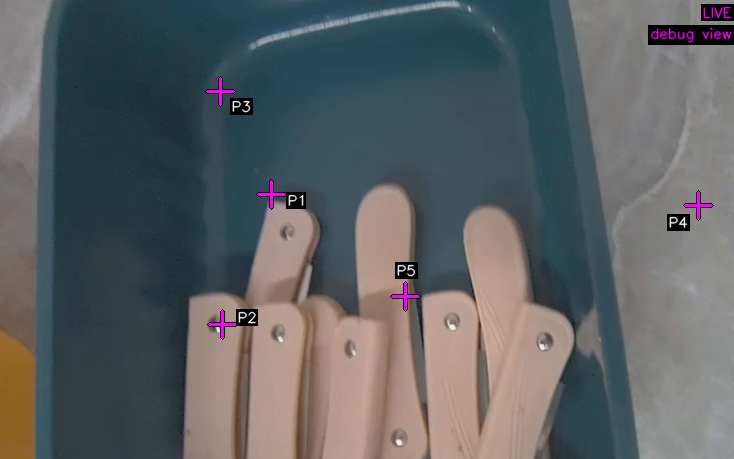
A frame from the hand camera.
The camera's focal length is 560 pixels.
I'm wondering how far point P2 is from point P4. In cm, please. 18.4 centimetres
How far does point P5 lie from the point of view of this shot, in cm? 21.1 centimetres
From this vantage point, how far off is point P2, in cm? 22.5 centimetres
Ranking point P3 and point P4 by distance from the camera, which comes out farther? Point P3
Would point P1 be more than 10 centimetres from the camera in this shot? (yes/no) Yes
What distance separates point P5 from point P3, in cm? 11.9 centimetres
